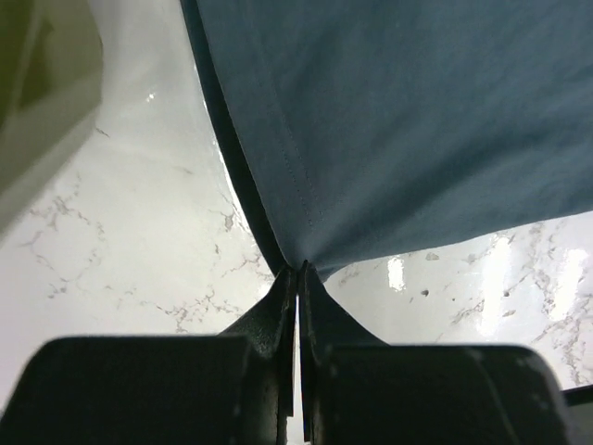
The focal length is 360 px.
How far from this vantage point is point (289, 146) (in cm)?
20.0

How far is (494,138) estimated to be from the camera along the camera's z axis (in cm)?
20.9

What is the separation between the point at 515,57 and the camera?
0.191 m

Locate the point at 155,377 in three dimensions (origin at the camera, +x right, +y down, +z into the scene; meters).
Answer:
(-0.013, 0.014, 0.032)

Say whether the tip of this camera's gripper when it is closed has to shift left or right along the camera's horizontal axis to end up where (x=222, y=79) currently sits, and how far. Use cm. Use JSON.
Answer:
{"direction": "left", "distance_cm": 3.8}

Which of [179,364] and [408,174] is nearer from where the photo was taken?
[179,364]

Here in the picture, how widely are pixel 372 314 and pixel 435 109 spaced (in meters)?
0.158

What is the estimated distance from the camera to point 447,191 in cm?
21.7

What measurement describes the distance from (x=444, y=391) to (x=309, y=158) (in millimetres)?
181

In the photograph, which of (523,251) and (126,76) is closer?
(126,76)

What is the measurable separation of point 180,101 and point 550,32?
19.4cm

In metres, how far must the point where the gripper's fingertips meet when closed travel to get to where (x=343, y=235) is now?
0.073

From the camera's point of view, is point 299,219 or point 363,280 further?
point 363,280

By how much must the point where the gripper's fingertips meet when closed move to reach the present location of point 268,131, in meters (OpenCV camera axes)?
(-0.016, -0.068, 0.045)

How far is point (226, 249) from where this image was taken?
233 mm

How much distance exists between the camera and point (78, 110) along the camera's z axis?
13.0cm

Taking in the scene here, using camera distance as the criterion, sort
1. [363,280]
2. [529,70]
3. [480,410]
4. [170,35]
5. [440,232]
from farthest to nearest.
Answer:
[363,280], [440,232], [529,70], [170,35], [480,410]

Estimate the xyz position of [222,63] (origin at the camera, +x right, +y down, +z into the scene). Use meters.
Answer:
(-0.038, -0.078, 0.176)

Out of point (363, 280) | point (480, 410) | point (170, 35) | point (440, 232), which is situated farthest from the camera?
point (363, 280)

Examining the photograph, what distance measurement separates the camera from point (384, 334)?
29.5 cm

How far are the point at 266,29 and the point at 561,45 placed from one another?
0.509 ft

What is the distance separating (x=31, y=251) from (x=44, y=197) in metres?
0.041

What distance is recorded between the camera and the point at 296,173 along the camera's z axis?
0.674 ft

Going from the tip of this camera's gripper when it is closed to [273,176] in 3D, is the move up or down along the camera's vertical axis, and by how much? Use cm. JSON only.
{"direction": "up", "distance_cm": 4.5}

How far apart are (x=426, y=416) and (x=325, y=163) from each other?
0.600ft

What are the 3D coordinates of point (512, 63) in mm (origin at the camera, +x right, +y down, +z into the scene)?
(113, -86, 192)

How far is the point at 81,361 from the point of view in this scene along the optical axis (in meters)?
0.033
